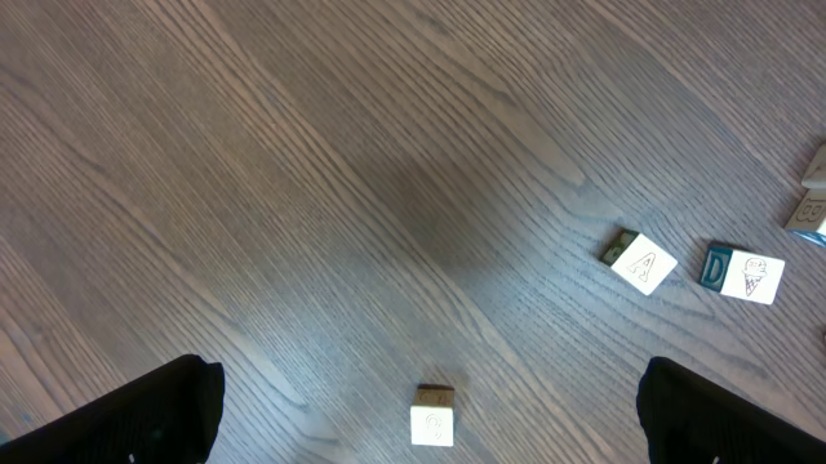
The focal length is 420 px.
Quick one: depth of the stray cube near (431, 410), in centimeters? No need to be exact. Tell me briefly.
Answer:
Roughly 30 centimetres from the viewpoint.
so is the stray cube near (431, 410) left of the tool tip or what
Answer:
No.
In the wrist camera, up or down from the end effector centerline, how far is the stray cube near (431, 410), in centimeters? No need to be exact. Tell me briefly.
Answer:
Approximately 18 centimetres down.
